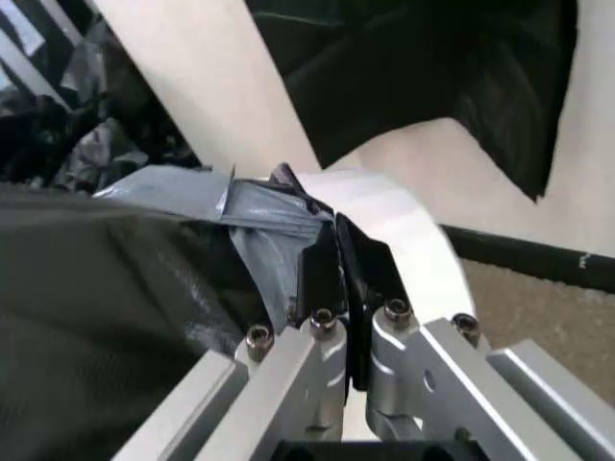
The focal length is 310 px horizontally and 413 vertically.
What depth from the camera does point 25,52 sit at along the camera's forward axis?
873mm

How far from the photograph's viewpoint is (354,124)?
1.311 ft

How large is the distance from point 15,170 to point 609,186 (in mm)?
1118

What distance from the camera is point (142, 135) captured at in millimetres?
696

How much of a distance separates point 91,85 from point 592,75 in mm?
821

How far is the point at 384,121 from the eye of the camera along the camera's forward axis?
39.6 cm

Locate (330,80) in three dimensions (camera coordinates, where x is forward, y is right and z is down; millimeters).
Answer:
(363, 31, -133)

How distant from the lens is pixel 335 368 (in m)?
0.086

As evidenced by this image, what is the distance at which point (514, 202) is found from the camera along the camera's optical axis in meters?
0.409

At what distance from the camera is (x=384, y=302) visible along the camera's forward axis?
0.093m

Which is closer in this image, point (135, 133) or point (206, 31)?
point (206, 31)

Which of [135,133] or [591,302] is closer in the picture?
[591,302]

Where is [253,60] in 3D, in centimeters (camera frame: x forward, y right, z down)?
(47.9, -7.8, -19.8)

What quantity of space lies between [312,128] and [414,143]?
14.8 cm

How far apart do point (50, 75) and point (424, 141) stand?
3.536 ft

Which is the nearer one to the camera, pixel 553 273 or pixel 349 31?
pixel 349 31

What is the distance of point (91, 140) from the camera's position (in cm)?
64.9
